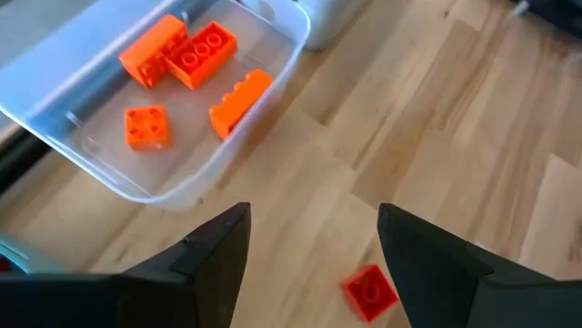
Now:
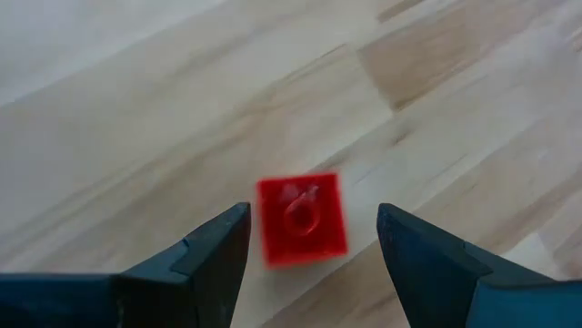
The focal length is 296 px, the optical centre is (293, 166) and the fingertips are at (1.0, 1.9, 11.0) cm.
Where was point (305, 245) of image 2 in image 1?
[376, 310]
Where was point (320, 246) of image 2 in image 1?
[383, 308]
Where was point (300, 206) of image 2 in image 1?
[368, 287]
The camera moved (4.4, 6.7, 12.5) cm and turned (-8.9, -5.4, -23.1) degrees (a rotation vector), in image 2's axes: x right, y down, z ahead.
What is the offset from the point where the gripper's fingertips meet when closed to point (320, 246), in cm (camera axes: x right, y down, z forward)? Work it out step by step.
Same point in image 1: (383, 308)
Lens distortion: small
Without the rotation = (383, 308) rotated by (8.9, 5.4, 23.1) degrees = (354, 286)
Shift in y = 286 - 246 = 40 px
Pixels from centre = 286 - 166 = 120 px
Depth = (focal length * move down - pixels from centre * move ahead) / shift = (296 * 6.7 - 120 * 12.5) / 40 = (1983.2 - 1500) / 40 = 483.2 / 40 = 12.1 cm
Right of the camera = (x - centre x) * depth / focal length = (320 - 293) * 12.1 / 296 = 1.1 cm
Down from the camera = (y - centre y) * depth / focal length = (246 - 166) * 12.1 / 296 = 3.3 cm
From the fingertips = (right, down, depth) - fingertips = (1.1, 3.3, 12.1) - (1.0, 1.9, 11.0) = (0.1, 1.4, 1.1) cm
Would closing now pinch that exact spot? maybe
